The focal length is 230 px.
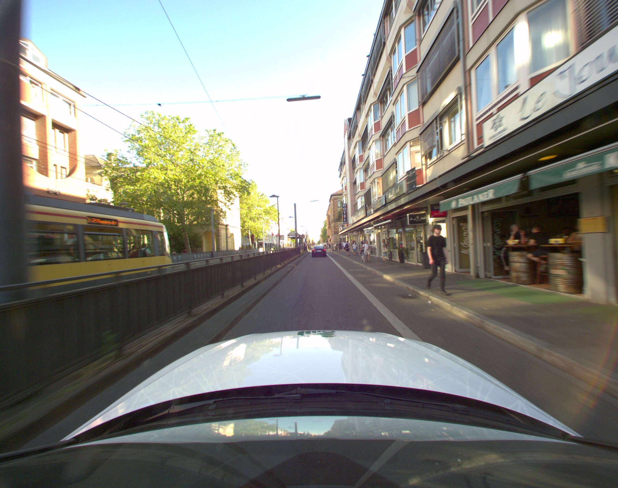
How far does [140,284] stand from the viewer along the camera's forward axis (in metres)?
2.98

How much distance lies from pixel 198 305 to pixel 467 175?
25.5 feet

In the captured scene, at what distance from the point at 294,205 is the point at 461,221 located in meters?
21.0

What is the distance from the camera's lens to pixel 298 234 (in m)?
30.7

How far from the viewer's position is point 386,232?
17.9 meters

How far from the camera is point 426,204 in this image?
11.1m

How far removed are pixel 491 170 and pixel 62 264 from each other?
12.5 meters

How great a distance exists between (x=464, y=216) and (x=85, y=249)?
550 inches

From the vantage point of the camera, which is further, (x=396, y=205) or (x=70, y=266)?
(x=396, y=205)

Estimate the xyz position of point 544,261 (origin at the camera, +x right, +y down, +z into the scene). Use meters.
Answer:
(6.09, 0.48, 6.10)

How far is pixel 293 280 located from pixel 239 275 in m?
3.80

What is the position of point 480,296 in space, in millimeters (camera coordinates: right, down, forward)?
(4104, 1300, 5681)

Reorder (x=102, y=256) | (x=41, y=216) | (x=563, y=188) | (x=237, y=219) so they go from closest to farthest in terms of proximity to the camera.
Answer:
(x=563, y=188) → (x=41, y=216) → (x=102, y=256) → (x=237, y=219)

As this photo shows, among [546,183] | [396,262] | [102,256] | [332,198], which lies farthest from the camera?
[332,198]

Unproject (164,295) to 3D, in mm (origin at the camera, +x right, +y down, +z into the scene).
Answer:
(-2187, 767, 3407)

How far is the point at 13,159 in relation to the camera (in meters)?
1.87

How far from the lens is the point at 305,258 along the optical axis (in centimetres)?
2560

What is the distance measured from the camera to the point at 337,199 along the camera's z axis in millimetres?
73543

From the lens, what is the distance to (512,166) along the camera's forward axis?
554cm

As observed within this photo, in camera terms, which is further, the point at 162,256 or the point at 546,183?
the point at 162,256

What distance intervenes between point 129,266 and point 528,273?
1406 centimetres

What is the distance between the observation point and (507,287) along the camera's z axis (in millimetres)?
6226

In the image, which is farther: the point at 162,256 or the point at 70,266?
the point at 162,256
